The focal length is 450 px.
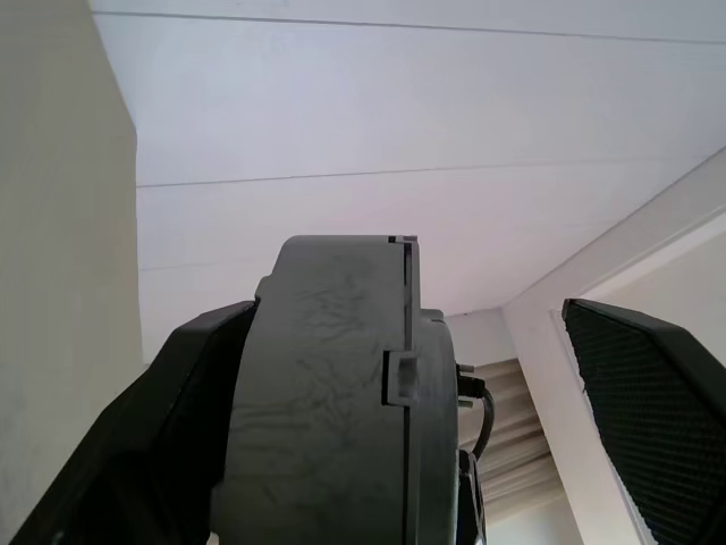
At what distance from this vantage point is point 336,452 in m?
0.07

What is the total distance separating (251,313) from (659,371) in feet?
0.24

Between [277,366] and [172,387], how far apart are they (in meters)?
0.02

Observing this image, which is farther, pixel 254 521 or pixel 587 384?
pixel 587 384

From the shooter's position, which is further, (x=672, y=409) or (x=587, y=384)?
(x=587, y=384)

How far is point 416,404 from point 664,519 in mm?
42

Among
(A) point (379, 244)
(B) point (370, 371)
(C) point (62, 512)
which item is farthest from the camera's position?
(A) point (379, 244)

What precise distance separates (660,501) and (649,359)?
0.02m

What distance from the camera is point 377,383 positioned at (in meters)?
0.07

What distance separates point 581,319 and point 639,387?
0.087 feet

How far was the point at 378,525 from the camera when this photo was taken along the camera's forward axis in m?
0.06

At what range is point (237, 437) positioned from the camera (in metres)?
0.07

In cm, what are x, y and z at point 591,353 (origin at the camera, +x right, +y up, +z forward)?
(4.6, -1.6, 9.0)

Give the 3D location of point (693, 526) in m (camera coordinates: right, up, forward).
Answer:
(0.048, -0.036, 0.063)

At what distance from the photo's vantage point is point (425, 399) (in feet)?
0.24

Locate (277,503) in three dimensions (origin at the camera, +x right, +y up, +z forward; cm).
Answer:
(-1.2, -3.3, 6.4)

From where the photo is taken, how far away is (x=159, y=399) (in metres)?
0.06

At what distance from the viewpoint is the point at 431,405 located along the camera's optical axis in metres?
0.07

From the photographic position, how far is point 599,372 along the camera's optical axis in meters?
0.09

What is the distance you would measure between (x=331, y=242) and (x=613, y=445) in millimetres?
71

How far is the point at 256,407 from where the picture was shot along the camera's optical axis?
0.07 meters

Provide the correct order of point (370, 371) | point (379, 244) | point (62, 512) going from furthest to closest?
point (379, 244), point (370, 371), point (62, 512)
